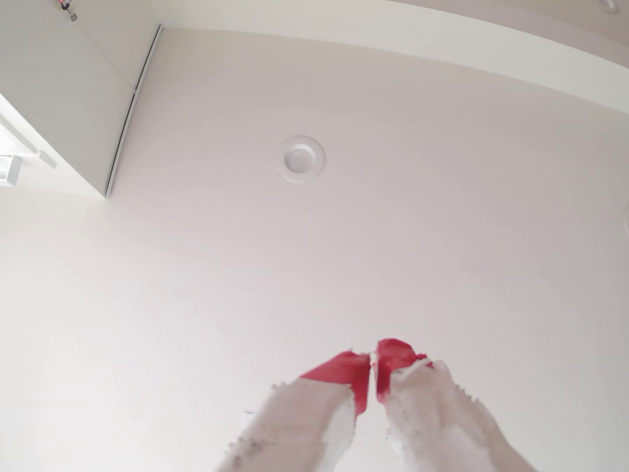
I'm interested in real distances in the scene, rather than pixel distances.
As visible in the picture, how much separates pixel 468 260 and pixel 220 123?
63.0 cm

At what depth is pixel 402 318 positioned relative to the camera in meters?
1.10

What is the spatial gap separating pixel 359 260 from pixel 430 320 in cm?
19.5

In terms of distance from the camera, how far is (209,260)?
113.0 cm

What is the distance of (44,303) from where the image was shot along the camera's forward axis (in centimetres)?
111.7

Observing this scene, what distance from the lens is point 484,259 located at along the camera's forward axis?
3.675ft

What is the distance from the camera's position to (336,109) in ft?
3.93

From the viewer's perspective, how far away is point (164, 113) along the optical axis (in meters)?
1.20

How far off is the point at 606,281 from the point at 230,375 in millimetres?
883

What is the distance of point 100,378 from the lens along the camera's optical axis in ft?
3.54

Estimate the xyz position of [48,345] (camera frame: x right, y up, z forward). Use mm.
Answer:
(-626, -253, 1097)

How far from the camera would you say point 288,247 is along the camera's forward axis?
3.719 feet

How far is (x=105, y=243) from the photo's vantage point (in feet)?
3.75

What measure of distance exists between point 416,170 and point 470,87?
267 millimetres

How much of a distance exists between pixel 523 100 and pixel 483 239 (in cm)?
38.0

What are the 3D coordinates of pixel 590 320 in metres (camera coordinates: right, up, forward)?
(0.634, -0.192, 1.087)

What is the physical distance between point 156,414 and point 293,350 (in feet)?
1.10

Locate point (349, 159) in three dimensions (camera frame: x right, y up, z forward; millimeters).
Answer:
(75, 167, 1172)
